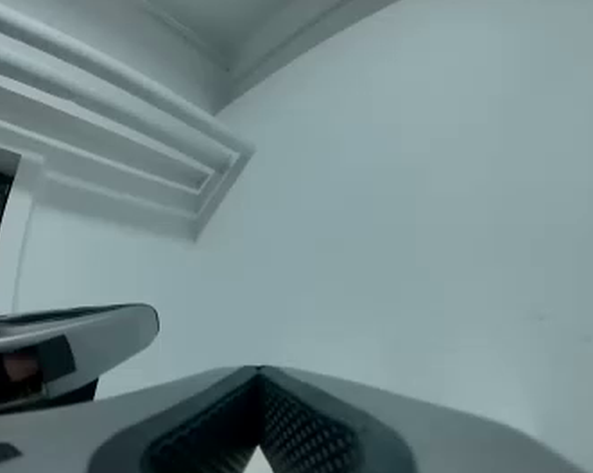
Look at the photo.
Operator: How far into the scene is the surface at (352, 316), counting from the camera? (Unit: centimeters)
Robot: 89.0
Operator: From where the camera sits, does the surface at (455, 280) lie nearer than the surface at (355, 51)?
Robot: Yes
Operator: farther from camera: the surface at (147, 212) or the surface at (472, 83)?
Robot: surface at (147, 212)
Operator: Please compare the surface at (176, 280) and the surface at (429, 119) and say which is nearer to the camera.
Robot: surface at (429, 119)
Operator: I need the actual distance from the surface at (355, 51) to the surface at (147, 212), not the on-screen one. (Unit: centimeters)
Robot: 129.2
